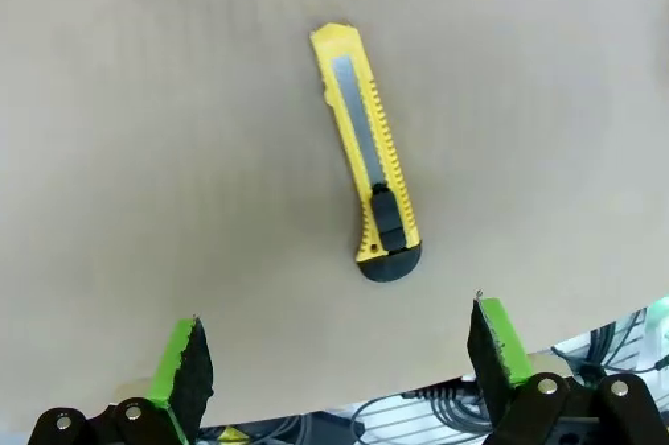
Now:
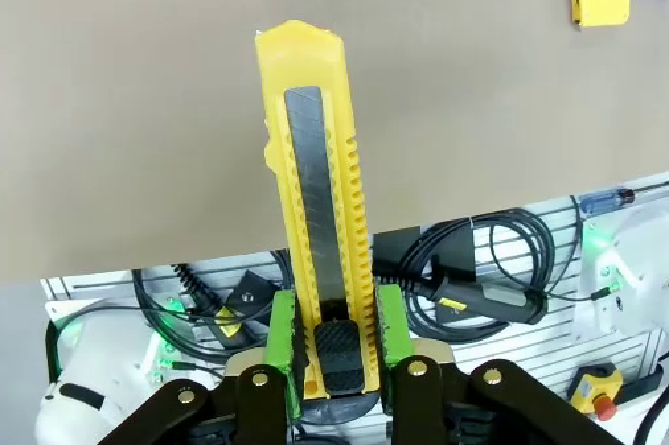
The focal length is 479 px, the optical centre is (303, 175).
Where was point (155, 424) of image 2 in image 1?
on the gripper
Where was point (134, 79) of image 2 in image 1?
[48, 225]
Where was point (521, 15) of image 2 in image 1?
[618, 77]
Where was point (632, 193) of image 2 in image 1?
out of view
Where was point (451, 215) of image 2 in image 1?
hidden
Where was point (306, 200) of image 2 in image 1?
moved
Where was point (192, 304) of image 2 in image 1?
hidden
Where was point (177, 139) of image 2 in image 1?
[124, 300]
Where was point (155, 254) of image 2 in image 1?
hidden
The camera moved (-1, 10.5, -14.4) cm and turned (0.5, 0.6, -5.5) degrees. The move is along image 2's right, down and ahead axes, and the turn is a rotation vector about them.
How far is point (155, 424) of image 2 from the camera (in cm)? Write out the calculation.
In image 1: it moves with the camera, so can't triangulate
Depth by eye ≈ 9.2 cm
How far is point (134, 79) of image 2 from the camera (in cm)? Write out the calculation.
In image 1: (48, 225)
Lens distortion: too large to triangulate
Depth by eye ≈ 40.9 cm
